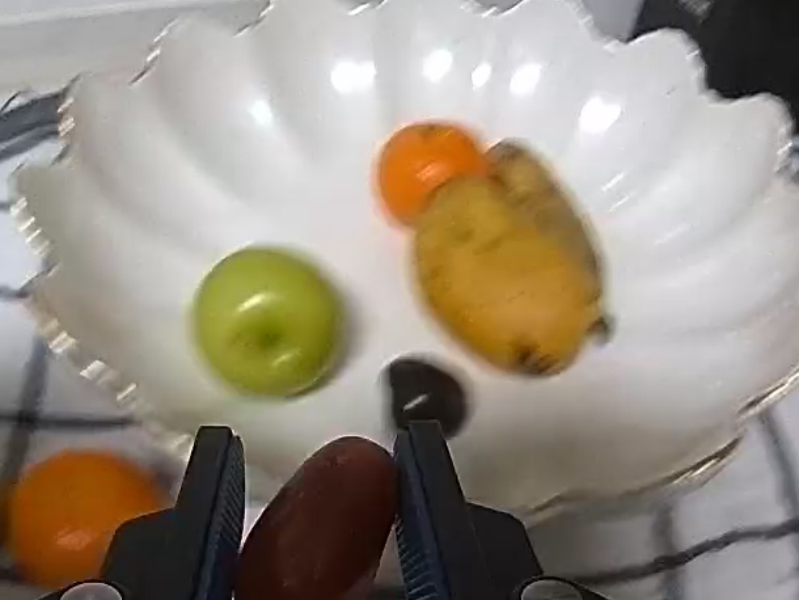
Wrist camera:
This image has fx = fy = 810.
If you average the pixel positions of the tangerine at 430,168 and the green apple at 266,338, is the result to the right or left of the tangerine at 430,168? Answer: left
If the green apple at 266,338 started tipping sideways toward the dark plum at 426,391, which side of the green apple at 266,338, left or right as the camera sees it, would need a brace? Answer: right
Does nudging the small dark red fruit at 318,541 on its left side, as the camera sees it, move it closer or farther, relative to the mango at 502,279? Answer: closer
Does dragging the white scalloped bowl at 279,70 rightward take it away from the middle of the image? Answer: no
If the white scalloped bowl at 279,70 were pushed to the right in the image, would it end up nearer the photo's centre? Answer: yes
